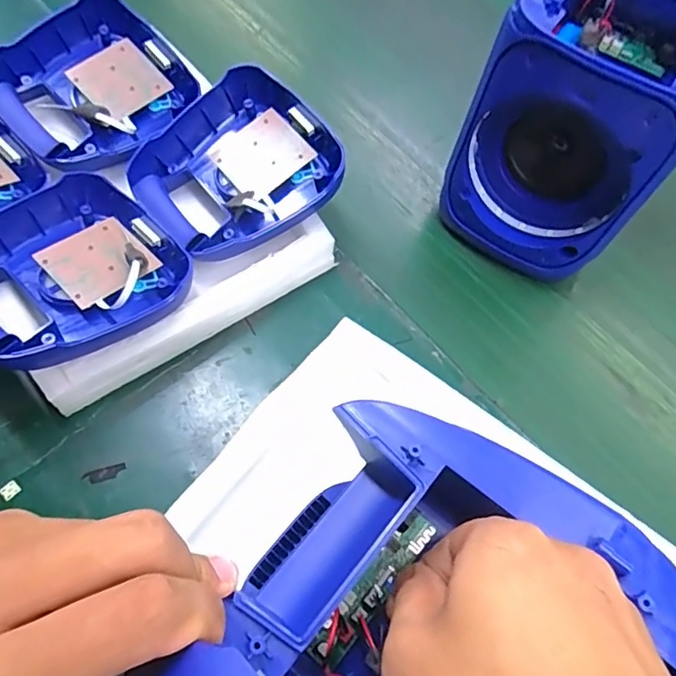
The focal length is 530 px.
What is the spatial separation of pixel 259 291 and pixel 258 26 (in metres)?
0.421

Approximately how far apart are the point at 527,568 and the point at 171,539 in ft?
0.367

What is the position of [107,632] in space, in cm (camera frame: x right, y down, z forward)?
(-6.0, 7.7, 13.3)

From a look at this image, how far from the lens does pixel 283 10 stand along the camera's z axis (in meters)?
0.943

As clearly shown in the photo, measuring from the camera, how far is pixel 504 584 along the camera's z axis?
0.160 meters

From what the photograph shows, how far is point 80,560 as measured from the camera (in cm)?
14.4

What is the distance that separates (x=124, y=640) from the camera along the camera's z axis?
0.439 feet

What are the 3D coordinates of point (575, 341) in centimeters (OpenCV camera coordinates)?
(24.0, 0.5, 54.5)

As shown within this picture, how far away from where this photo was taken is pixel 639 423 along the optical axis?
521 millimetres

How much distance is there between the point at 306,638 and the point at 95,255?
38.4 centimetres

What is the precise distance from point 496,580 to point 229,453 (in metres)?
0.279

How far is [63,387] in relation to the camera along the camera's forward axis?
41.5 cm

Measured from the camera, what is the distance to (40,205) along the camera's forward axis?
1.569 ft

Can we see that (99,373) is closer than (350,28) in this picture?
Yes

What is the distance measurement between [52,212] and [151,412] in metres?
0.204

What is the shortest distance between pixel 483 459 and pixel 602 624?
0.279 feet

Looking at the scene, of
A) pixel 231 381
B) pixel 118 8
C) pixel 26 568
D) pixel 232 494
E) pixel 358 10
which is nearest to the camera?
pixel 26 568

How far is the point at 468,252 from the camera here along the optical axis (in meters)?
0.584

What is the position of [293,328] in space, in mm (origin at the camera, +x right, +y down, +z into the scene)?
(-44, -8, 508)

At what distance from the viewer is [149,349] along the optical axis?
0.444 metres

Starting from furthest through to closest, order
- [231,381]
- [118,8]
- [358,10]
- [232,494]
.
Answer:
[358,10] > [118,8] > [231,381] > [232,494]

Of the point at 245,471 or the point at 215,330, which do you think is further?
the point at 215,330

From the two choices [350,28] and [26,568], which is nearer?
[26,568]
